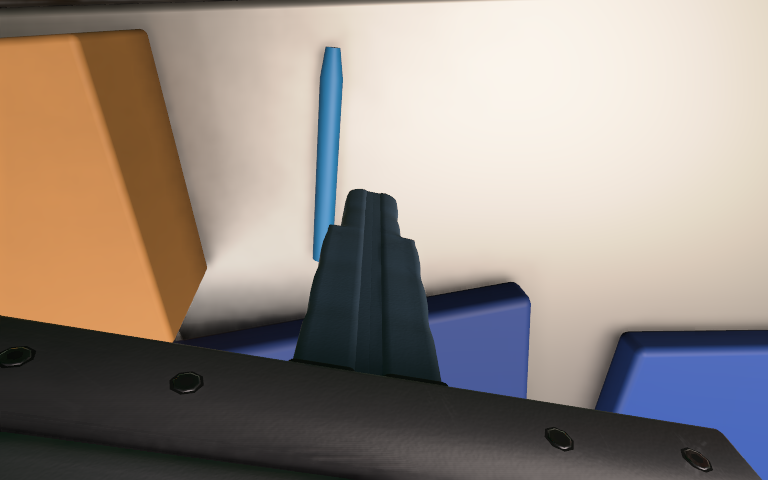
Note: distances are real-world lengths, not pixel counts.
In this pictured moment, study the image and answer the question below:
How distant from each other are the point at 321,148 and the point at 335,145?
10mm

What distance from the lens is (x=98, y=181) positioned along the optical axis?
24.3cm

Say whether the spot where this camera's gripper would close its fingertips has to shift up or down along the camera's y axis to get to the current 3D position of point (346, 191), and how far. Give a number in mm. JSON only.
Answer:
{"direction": "up", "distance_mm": 28}

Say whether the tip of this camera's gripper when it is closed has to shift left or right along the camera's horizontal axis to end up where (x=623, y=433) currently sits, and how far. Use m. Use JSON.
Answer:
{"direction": "right", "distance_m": 0.048}

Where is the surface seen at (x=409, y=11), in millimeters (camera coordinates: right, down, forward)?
(17, -155, 316)

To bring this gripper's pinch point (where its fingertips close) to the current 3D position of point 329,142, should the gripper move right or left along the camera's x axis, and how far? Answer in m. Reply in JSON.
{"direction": "left", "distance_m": 0.032}

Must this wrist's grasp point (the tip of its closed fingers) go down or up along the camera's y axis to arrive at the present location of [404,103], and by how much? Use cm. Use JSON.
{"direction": "up", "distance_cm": 9.0}

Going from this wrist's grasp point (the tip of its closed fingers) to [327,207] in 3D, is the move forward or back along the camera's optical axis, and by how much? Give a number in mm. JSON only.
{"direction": "forward", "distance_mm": 146}

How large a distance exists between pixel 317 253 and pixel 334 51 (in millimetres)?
151

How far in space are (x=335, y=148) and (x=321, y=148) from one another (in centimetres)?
1.0

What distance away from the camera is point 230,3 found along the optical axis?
0.30 m

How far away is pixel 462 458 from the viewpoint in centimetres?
6.7

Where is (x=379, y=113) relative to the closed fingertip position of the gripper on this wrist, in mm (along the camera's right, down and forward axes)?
(4, -83, 135)

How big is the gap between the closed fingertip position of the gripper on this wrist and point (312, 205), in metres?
0.17

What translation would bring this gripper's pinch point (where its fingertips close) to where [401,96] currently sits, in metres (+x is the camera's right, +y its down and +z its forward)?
(0.020, -0.094, 0.132)

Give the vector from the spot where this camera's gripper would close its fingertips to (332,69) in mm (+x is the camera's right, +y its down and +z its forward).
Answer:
(-28, -104, 104)

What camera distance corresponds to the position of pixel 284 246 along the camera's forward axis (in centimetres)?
38.0

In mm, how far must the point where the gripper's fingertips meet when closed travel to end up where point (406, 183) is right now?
167

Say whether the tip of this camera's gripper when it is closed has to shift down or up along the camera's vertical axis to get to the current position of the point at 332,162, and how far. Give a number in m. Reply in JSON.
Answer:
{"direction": "up", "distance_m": 0.046}

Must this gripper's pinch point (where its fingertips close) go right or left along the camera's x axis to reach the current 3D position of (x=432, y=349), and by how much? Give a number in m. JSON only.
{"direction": "right", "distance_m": 0.018}
